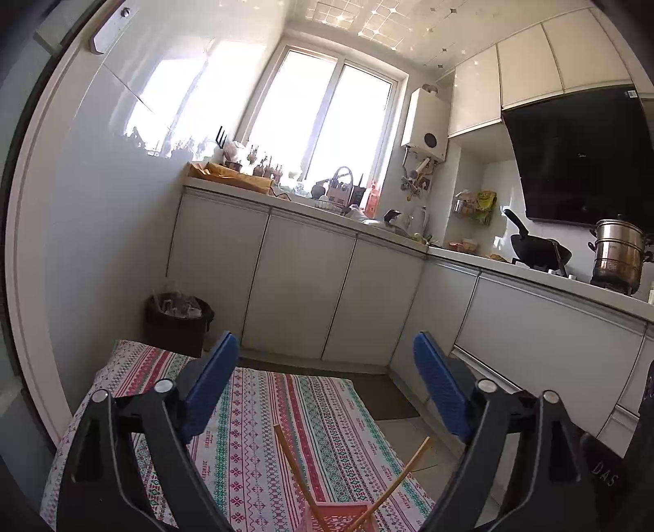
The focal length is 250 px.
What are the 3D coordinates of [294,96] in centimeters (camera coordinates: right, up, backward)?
(-24.5, 129.5, -157.9)

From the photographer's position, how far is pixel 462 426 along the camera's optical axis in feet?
0.213

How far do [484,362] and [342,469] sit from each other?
68.8 cm

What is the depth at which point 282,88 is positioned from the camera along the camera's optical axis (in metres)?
1.545

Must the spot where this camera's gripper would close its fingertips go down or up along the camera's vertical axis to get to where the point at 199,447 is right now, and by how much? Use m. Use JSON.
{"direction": "down", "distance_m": 0.256}

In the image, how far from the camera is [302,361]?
3.938 feet

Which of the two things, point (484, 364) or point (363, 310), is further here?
point (363, 310)

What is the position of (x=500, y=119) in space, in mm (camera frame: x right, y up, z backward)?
(954, 818, -958)

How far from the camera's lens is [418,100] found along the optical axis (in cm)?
148.3

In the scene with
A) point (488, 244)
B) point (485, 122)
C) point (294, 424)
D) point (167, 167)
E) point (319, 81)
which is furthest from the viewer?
point (319, 81)

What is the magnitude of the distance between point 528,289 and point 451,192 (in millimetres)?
1077

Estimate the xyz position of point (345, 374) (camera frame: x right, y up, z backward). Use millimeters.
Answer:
(97, -563, -1257)

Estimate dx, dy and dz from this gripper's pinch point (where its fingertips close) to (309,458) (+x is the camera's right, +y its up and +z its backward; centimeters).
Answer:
(-3.0, -29.9, -22.2)

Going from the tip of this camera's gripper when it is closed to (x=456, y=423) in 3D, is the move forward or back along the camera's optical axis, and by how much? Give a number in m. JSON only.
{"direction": "back", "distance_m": 0.062}

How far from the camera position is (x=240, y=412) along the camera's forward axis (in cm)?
41.6

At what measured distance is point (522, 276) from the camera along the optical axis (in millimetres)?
661

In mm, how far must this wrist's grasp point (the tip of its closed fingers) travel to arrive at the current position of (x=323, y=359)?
1177

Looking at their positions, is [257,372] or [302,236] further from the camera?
[302,236]

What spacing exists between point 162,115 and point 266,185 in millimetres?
676

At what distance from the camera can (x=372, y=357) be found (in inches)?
51.12

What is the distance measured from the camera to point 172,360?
0.478 metres

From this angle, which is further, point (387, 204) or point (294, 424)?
point (387, 204)

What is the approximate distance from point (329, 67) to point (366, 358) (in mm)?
2153

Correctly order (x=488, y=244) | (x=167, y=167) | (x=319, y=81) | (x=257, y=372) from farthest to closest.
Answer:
(x=319, y=81) → (x=488, y=244) → (x=167, y=167) → (x=257, y=372)

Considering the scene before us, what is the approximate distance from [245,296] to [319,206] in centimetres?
76.6

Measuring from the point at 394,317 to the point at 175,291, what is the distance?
41.98 inches

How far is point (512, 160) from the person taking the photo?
126.6 cm
